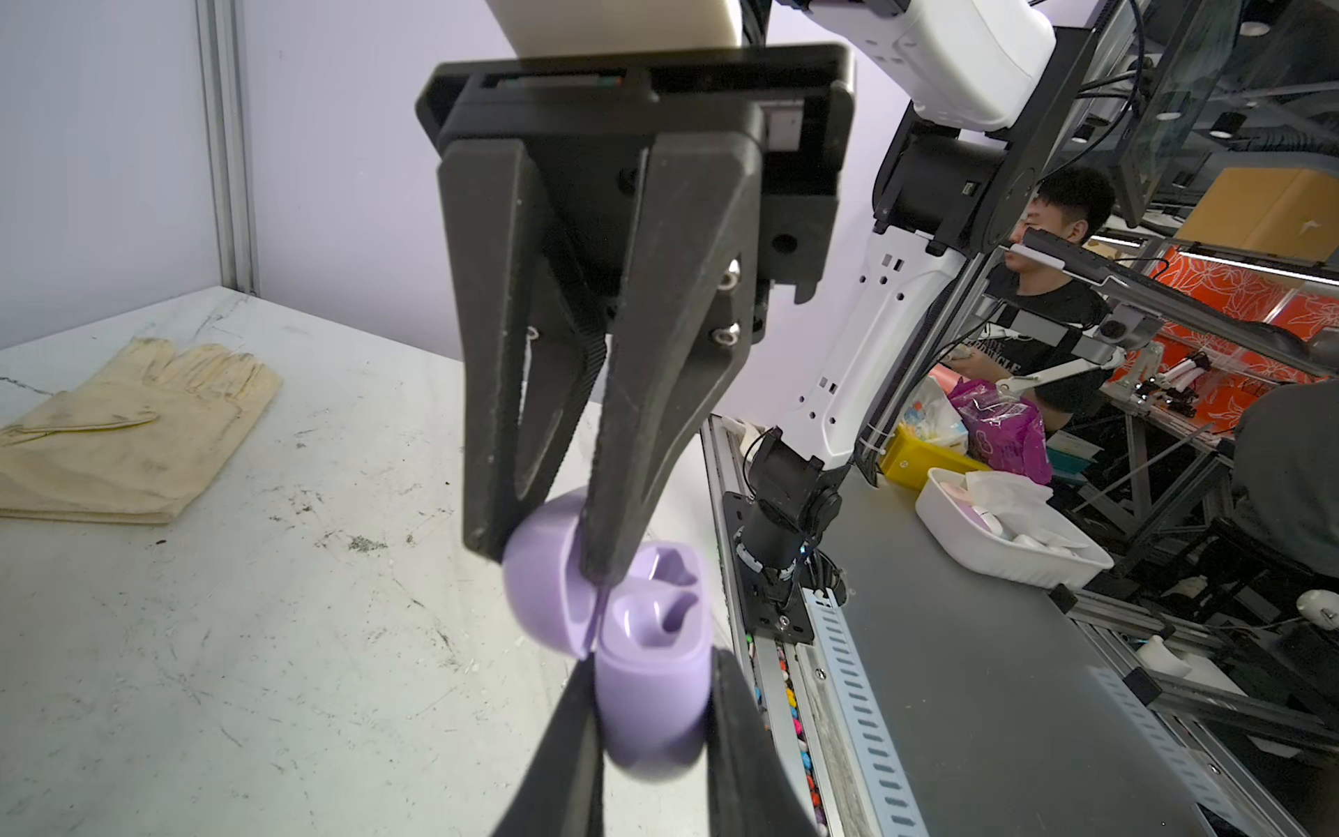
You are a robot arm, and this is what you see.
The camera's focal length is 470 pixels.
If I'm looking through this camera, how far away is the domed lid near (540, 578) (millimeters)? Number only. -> 83
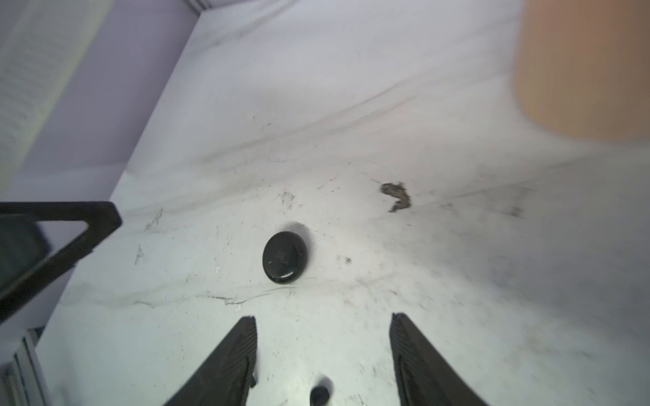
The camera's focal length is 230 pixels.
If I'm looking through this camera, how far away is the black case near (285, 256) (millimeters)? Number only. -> 225
